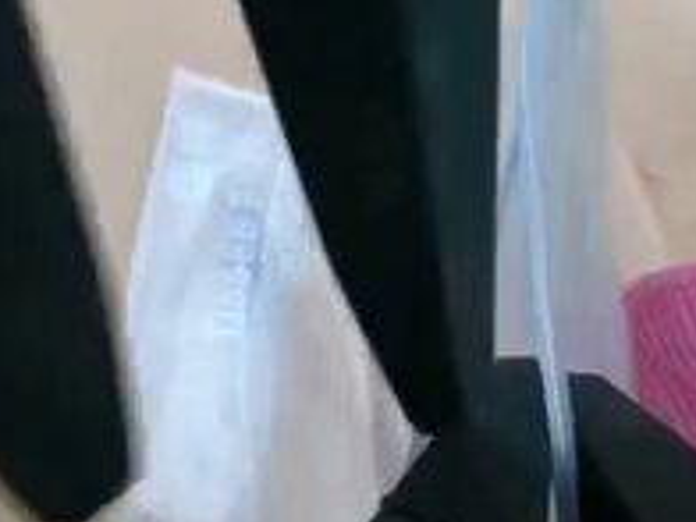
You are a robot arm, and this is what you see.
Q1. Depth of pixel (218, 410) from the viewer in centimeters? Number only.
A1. 22

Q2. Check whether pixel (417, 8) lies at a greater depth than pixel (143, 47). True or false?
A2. False.

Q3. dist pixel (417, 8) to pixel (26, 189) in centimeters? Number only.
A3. 4

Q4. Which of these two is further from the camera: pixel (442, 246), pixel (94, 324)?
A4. pixel (94, 324)

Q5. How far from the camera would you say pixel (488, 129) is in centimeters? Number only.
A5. 8

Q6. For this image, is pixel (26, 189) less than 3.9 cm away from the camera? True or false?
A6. False.

